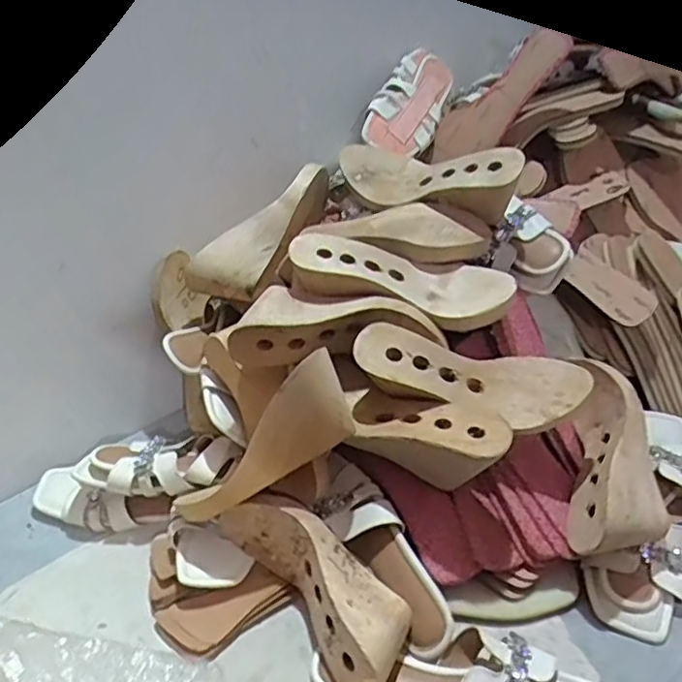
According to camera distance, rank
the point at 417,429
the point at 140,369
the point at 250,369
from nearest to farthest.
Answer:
the point at 417,429
the point at 250,369
the point at 140,369

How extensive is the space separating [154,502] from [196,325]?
215 mm

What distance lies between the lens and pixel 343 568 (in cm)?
59.0

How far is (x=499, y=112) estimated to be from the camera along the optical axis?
0.748 meters

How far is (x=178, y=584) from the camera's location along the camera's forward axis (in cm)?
63.8

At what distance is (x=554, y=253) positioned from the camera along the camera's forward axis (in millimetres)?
688

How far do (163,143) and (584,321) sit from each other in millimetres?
550

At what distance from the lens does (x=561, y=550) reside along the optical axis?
61.5 centimetres

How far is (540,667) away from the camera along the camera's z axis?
1.775ft

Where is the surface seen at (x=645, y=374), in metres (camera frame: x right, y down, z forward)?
(0.352, 0.039, 0.741)

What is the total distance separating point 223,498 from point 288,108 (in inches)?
18.81

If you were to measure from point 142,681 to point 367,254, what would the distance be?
1.416 ft

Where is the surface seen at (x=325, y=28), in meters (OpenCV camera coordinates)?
(-0.019, -0.371, 0.762)

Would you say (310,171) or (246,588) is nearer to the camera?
(246,588)

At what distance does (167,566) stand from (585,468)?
17.34 inches

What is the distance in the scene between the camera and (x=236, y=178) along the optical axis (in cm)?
81.6

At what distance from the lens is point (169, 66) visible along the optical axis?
759mm

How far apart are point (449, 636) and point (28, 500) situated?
0.502 m

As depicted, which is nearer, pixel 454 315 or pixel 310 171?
pixel 454 315

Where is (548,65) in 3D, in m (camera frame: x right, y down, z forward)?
(0.238, -0.316, 0.736)

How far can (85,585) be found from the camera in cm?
67.0

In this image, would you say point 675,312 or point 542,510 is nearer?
point 542,510

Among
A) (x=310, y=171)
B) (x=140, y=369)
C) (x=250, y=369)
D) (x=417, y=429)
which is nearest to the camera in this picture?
(x=417, y=429)
